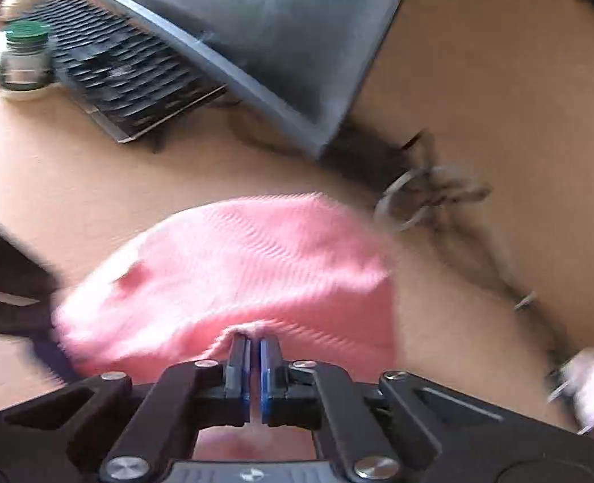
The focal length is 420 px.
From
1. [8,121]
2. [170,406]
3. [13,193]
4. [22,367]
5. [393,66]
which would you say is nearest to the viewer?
[170,406]

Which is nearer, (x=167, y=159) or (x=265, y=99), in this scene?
(x=265, y=99)

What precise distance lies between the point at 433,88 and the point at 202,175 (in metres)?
0.25

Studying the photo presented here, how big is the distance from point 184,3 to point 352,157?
0.769 feet

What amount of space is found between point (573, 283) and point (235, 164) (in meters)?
0.36

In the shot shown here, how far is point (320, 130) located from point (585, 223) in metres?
0.27

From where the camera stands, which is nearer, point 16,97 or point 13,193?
point 13,193

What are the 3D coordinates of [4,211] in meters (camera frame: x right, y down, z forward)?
(-0.220, -0.024, 0.267)

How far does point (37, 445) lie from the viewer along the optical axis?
0.05 m

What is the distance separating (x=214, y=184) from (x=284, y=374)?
11.59 inches

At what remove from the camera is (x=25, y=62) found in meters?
0.36

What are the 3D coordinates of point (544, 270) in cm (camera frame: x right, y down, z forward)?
(25.1, 2.7, 37.6)

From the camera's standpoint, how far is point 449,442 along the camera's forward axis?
0.06 metres

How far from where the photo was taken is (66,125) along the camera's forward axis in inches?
14.48

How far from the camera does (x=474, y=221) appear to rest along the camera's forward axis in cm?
41.2

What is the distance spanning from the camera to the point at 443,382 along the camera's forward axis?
29.2 centimetres

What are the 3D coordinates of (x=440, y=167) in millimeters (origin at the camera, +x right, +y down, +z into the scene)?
(140, -72, 395)

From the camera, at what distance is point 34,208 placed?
280mm

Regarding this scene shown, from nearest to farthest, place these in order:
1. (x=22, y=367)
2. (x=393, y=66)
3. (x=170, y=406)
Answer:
(x=170, y=406), (x=22, y=367), (x=393, y=66)

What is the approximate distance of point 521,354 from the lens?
0.34 meters

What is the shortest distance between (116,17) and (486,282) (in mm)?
549

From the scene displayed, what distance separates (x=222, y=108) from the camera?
1.596 ft

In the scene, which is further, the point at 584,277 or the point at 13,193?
the point at 584,277
